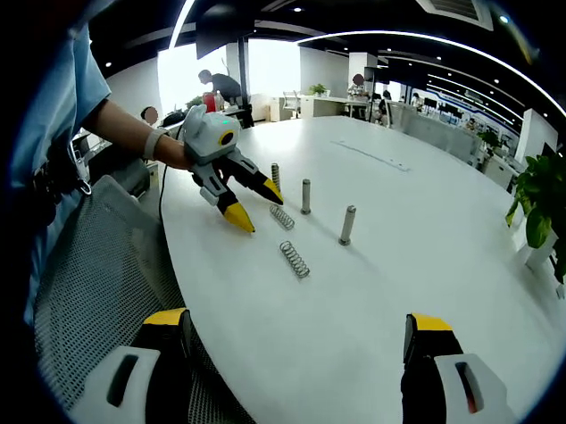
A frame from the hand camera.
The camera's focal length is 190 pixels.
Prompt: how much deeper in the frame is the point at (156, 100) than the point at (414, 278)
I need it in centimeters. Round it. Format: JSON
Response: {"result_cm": 272}

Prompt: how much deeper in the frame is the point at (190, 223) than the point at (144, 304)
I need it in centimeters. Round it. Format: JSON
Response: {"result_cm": 14}

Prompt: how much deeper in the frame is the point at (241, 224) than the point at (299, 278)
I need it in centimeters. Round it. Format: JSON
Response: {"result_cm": 6}

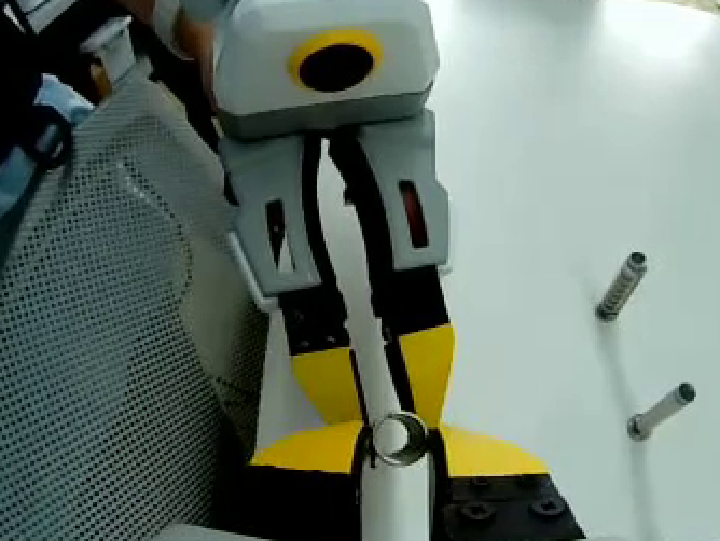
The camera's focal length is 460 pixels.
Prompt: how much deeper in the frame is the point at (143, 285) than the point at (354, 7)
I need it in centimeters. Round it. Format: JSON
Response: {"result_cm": 15}

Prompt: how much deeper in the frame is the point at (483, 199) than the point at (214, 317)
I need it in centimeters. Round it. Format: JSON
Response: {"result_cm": 5}

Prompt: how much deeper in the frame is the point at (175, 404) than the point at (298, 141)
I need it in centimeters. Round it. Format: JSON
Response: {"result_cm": 9}

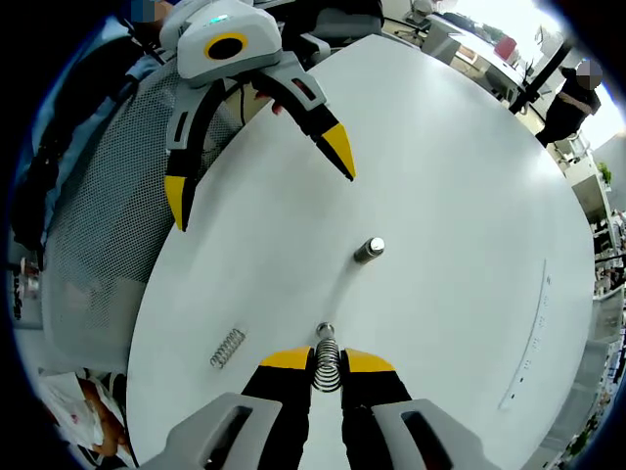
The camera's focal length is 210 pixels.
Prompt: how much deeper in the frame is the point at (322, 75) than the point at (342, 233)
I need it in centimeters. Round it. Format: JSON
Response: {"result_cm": 5}

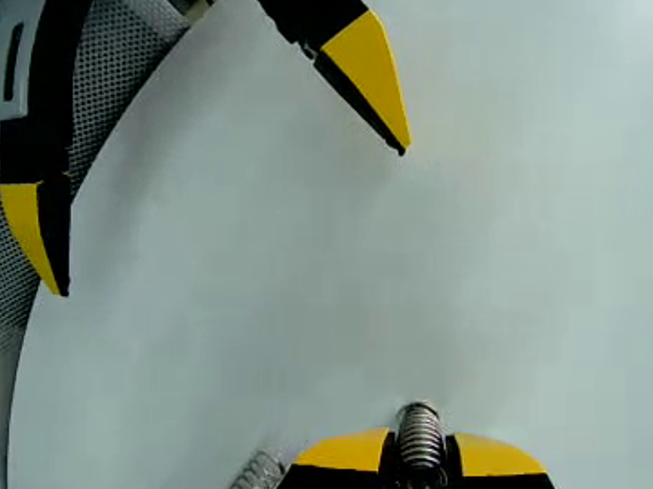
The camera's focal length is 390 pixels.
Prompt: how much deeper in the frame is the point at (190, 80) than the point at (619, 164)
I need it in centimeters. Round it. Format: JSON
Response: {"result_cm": 5}

